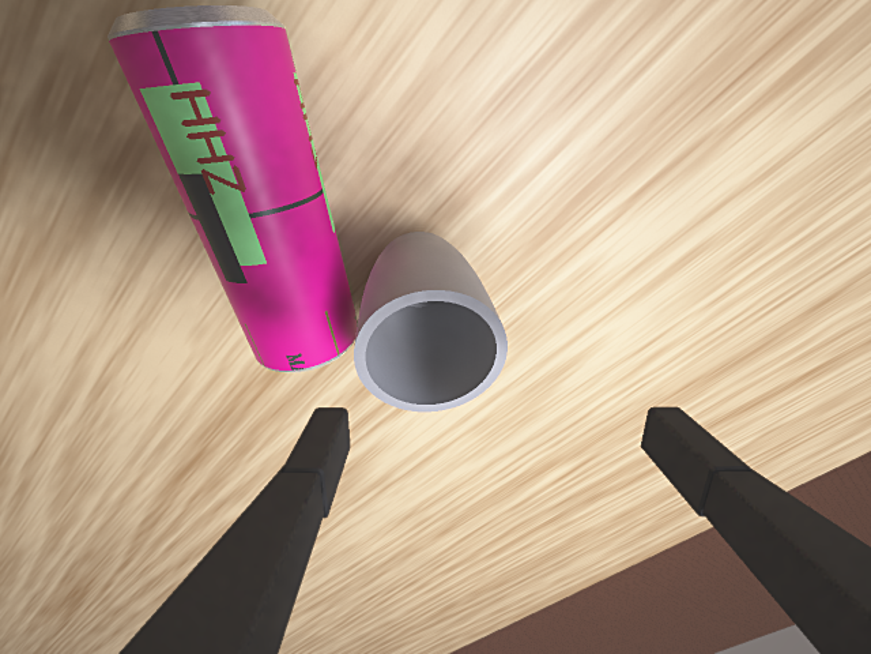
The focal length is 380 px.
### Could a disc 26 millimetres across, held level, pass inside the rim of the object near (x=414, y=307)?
Yes.

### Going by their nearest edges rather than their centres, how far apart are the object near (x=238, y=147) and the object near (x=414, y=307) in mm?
7 millimetres.

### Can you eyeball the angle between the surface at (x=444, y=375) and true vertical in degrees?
1°.

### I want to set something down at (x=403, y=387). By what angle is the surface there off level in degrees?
90°.

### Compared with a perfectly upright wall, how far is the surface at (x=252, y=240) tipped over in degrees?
86°.

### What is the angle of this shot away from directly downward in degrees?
35°.

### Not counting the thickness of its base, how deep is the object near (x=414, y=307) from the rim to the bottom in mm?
72 millimetres.

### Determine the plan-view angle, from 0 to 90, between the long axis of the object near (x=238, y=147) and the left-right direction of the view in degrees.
85°.

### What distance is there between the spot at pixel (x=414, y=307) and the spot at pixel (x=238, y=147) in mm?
118 millimetres.

